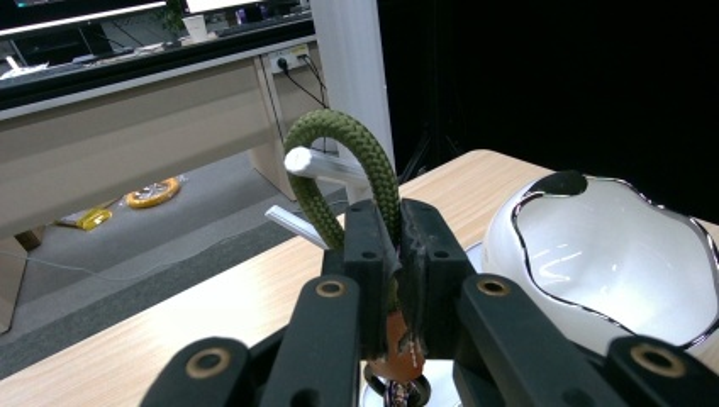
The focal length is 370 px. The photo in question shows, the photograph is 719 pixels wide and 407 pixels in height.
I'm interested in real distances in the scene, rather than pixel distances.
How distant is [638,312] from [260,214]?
167.6 cm

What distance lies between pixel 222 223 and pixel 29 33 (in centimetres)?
186.4

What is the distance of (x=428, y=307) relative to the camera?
0.081 meters

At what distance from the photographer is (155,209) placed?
77.65 inches

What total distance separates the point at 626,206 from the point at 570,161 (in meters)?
0.858

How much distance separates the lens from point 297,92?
159.9 cm

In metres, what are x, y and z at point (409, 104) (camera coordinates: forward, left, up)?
(1.354, -0.184, 0.366)

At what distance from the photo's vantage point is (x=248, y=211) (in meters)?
1.830

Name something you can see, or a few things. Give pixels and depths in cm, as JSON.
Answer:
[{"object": "white bowl", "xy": [626, 246], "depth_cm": 26.9}]

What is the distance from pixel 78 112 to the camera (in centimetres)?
123.4

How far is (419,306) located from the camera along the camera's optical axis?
83 mm

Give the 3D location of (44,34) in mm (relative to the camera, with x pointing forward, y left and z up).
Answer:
(2306, 1983, 1066)

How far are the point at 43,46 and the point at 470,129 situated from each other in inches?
107.30

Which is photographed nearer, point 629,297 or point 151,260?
point 629,297

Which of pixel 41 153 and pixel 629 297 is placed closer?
pixel 629 297

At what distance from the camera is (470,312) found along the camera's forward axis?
0.067m

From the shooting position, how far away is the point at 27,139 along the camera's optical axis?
1190mm

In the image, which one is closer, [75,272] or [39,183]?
[39,183]
